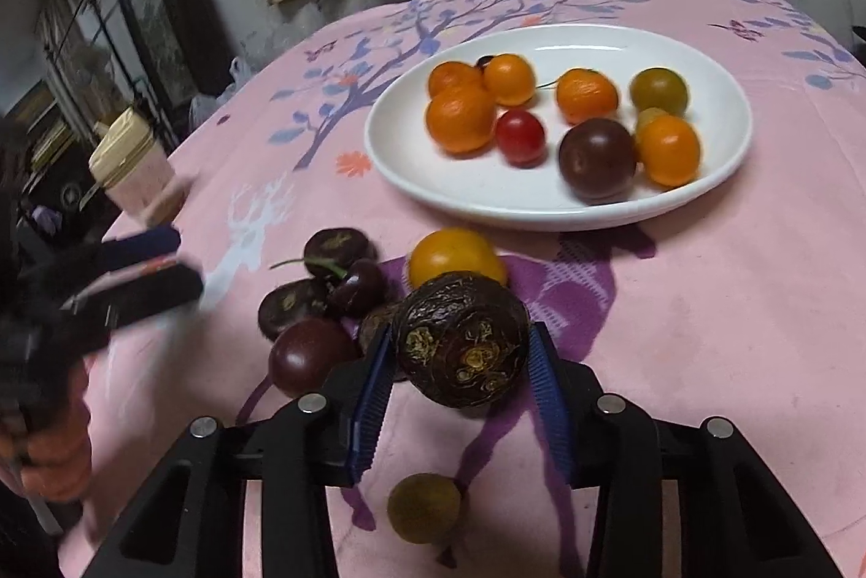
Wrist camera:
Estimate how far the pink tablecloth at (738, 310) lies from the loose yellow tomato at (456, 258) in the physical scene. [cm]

12.1 cm.

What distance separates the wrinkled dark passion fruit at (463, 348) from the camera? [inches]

4.2 in.

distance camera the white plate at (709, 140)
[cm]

18.5 cm.

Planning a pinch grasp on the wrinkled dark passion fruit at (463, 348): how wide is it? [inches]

1.8 in.

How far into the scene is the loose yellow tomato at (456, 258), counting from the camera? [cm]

14.6 cm.

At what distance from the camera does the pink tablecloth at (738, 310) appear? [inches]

5.0 in.

